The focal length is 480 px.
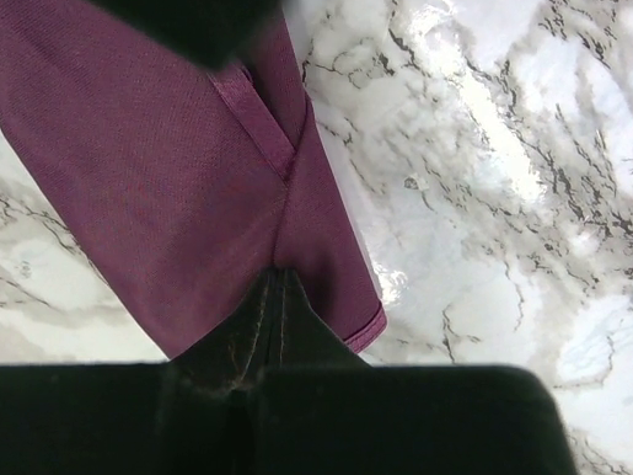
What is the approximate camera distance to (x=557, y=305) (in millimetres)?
171

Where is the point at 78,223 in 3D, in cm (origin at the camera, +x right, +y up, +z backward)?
(-8.0, 0.5, -15.9)

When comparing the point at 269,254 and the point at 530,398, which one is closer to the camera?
the point at 530,398

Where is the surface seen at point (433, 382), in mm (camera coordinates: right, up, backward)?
(8, -10, -34)

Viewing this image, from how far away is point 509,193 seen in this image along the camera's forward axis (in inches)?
5.99

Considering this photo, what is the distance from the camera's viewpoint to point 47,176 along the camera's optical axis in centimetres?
15.2

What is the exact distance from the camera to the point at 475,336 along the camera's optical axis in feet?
0.587

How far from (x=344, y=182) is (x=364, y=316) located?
46mm

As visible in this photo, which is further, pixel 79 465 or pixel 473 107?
pixel 473 107

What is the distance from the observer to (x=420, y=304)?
0.173 metres

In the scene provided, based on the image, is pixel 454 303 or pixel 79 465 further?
pixel 454 303

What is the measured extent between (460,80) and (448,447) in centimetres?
12.4

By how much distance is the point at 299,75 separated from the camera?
13.4 cm

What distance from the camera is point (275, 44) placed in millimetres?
130

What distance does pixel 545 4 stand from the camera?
12.6 centimetres

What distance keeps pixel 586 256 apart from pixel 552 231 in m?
0.016

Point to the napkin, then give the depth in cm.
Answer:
[149,155], 14.0 cm

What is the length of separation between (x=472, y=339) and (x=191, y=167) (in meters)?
0.117
